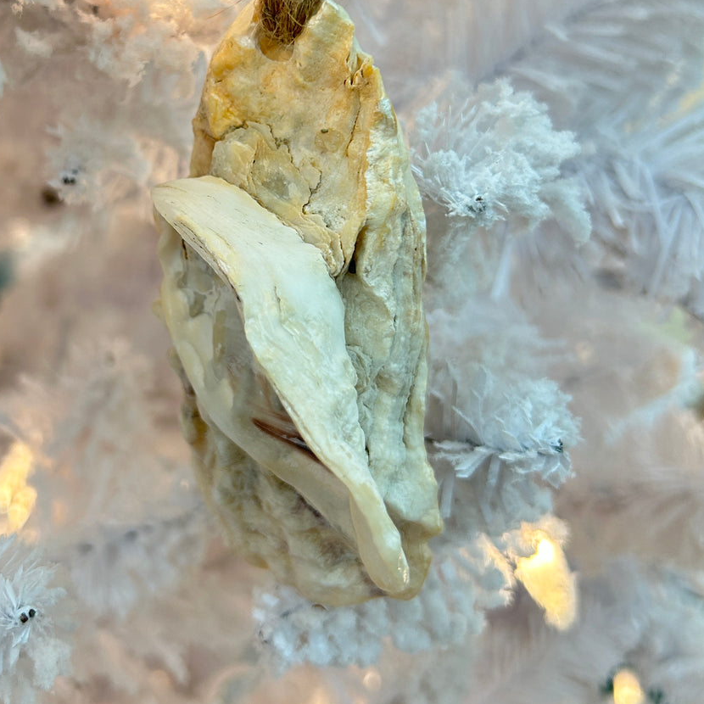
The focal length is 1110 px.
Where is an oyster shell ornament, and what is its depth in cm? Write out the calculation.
Position in the image: (304, 315)
Edges: (251, 9), (332, 604)
Span in pixels = √((332 - 251)² + (604 - 9)²) = 600 px
True span ≈ 8.0 cm
Distance from the camera = focal length · true span / span in pixels = 1110 · 8.0 / 600 = 14.8 cm
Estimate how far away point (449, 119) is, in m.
0.182
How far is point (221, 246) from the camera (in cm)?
13.5
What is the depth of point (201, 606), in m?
0.214
